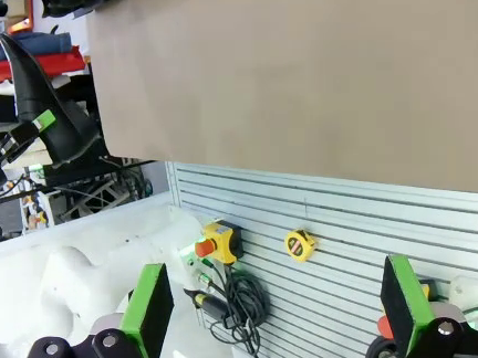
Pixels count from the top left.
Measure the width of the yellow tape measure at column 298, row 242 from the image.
0.058 m
